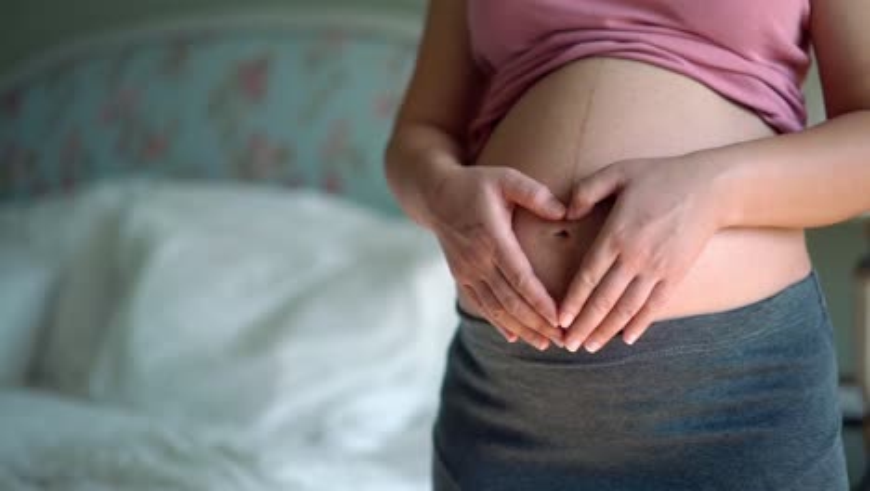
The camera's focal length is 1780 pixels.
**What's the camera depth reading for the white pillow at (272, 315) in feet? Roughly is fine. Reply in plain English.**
The z-distance from the camera to the white pillow at (272, 315) is 9 feet.

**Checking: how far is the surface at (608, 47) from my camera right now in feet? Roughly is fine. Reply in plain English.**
Relative to the camera, the surface at (608, 47) sits at a depth of 5 feet.

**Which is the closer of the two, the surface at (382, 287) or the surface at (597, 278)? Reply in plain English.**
Looking at the surface at (382, 287) and the surface at (597, 278), what sits nearer the lens is the surface at (597, 278).

